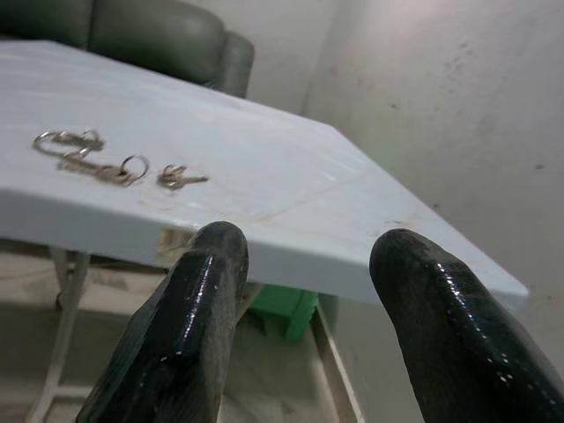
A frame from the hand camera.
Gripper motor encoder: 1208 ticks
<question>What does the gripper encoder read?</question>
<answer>1208 ticks</answer>
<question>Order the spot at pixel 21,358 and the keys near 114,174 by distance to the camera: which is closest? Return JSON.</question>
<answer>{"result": "keys near 114,174"}</answer>
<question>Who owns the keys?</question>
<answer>The photo can't tell me who owns them.</answer>
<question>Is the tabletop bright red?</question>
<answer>No, it's white.</answer>
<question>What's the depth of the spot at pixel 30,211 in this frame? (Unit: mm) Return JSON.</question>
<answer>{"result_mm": 250}</answer>
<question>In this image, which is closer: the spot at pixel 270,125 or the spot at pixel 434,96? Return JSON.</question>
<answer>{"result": "spot at pixel 270,125"}</answer>
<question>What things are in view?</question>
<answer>There's a white folding table with keys and metal rings on it, a dark padded seat behind it, something green below it, a wall, and two black gripper fingers.</answer>
